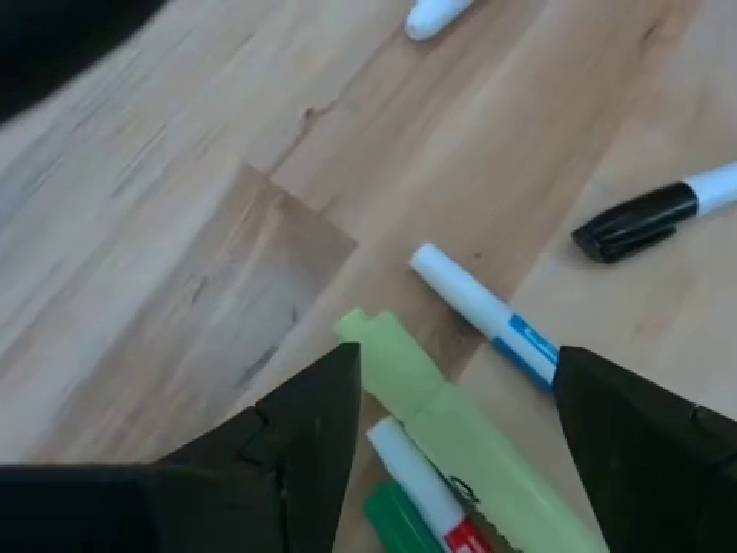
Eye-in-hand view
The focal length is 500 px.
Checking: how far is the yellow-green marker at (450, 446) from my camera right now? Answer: 4.7 inches
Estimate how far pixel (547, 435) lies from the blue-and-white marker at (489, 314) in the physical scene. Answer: 1.5 inches
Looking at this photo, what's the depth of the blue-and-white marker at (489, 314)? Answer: 5.1 inches
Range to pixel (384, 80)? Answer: 6.0 inches
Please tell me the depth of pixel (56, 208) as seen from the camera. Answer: 5.5 inches
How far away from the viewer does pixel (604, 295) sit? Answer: 5.5 inches
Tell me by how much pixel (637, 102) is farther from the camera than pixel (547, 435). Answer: 1.0 inches
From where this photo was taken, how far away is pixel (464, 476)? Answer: 4.7 inches
